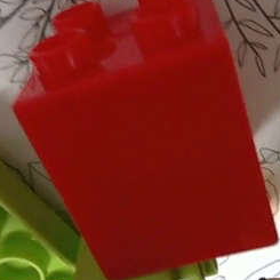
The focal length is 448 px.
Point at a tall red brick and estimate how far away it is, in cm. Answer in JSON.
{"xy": [145, 153], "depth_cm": 6.5}
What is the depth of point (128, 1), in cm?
8.6
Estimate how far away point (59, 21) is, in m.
0.076
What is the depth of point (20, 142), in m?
0.102
